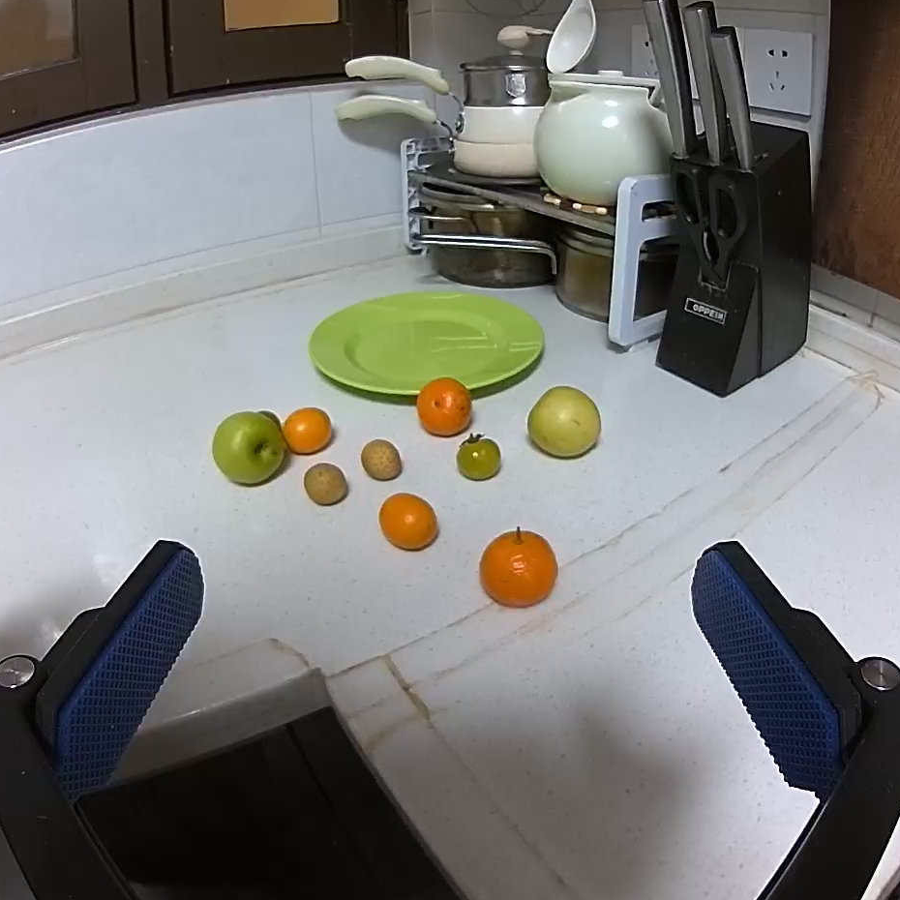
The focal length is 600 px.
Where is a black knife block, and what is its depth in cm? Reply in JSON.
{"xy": [731, 263], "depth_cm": 45.3}
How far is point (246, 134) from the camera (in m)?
0.69
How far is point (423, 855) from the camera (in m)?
0.20
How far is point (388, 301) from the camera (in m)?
0.65
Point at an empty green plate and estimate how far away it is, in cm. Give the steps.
Location: (428, 343)
Edges: (308, 355), (544, 336)
Size in pixels = sqrt((544 - 308)^2 + (355 - 336)^2) = 237 px
True size ≈ 22.0 cm
Distance from the camera = focal length * true size / size in pixels = 600 * 22.0 / 237 = 55.7 cm
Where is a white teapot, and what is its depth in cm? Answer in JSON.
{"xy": [595, 152], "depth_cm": 51.7}
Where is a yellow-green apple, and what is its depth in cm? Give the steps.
Location: (563, 423)
Edges: (526, 422), (601, 422)
Size in pixels = 601 - 526 = 75 px
True size ≈ 5.2 cm
Distance from the camera = focal length * true size / size in pixels = 600 * 5.2 / 75 = 41.6 cm
